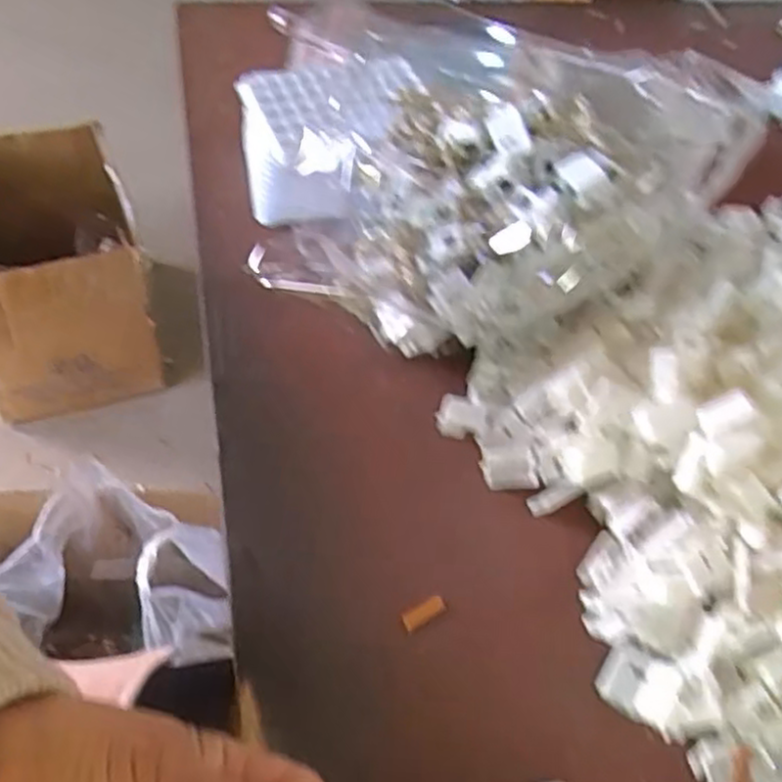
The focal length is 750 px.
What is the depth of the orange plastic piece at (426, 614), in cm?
35.6
